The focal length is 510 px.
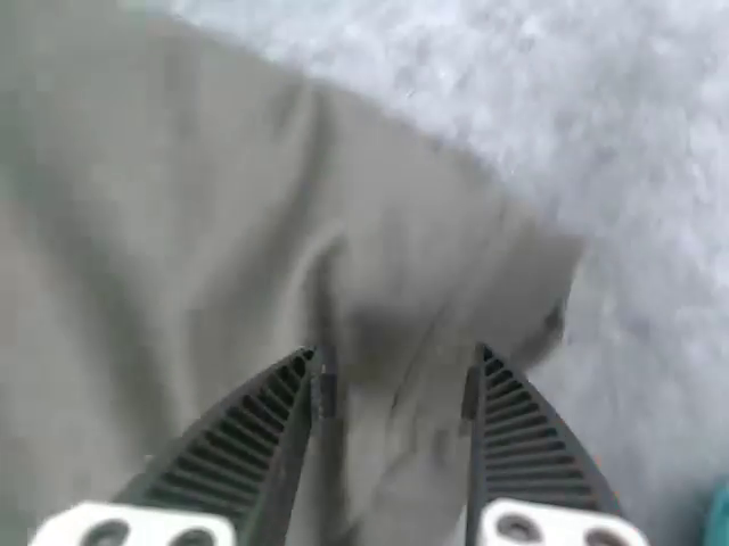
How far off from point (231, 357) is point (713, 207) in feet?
0.570

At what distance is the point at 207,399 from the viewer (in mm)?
164

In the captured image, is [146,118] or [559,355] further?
[559,355]

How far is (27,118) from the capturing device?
0.494 feet

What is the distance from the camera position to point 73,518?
6.9 cm

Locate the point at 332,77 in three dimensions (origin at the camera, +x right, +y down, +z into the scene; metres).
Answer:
(-0.014, -0.062, 0.162)

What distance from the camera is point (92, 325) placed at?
15.8 cm

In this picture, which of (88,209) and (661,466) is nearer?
(88,209)

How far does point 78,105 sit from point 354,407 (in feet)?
0.407

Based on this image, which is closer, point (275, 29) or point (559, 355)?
point (275, 29)

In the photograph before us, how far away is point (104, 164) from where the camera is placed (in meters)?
0.154

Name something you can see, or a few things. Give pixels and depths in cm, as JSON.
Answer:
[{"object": "olive cloth", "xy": [172, 228], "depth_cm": 15.9}]

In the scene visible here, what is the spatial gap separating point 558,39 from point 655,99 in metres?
0.040

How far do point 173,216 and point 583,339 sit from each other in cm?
14.3

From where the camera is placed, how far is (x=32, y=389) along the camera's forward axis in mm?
157

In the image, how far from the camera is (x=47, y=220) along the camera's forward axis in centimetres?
15.4

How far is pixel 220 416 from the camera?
98 mm

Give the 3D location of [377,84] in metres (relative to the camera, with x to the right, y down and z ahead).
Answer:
(0.001, -0.060, 0.164)
